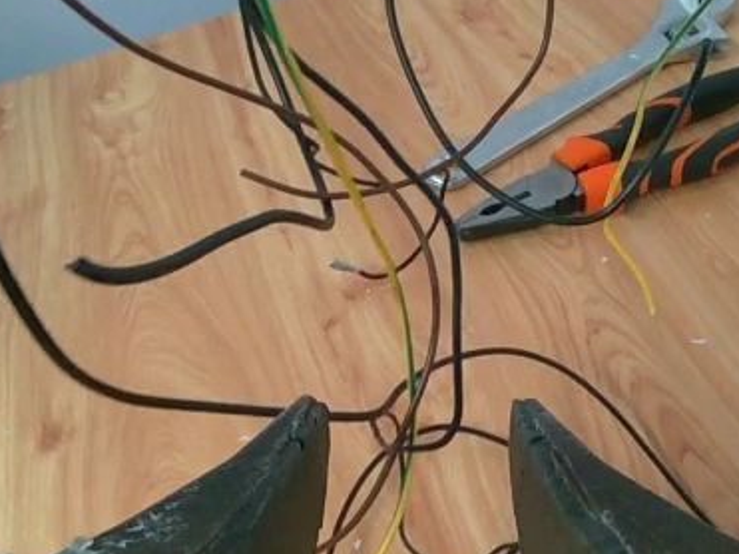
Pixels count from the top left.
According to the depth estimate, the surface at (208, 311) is 408 mm from the camera.
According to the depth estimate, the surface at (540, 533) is 110 mm from the camera.
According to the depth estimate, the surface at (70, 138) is 541 mm from the camera.
